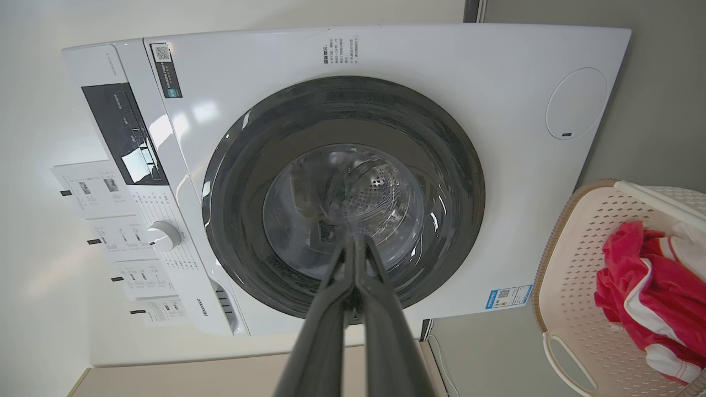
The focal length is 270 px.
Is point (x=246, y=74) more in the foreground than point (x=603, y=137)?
yes
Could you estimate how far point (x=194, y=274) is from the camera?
59.7 cm
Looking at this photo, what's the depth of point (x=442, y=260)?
56.5 cm
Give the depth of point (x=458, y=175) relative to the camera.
48.2 cm
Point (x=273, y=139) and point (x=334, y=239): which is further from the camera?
point (x=334, y=239)
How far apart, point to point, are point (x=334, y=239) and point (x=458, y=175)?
27.9 cm
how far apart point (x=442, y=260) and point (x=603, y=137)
37.8 cm
